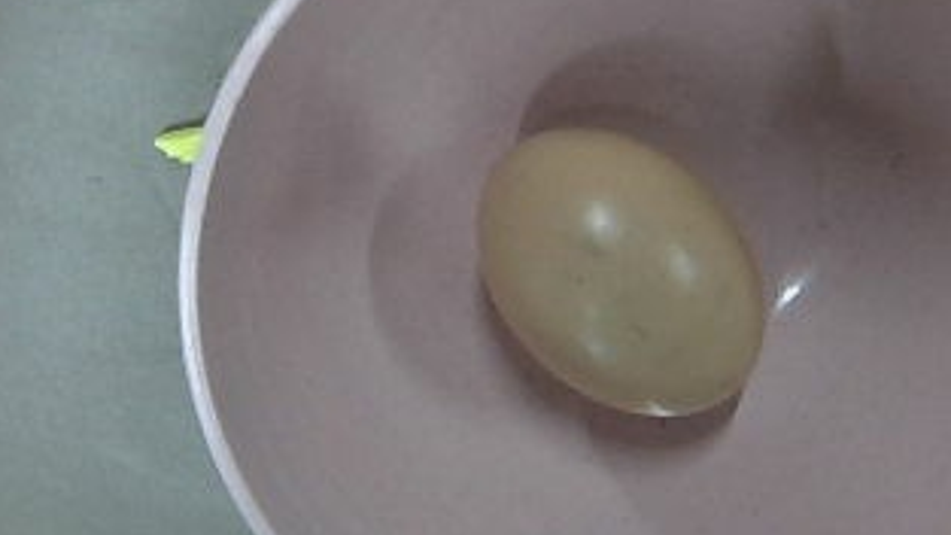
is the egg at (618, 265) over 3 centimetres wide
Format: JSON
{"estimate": true}
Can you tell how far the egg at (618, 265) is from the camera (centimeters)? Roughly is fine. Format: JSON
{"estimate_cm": 24}
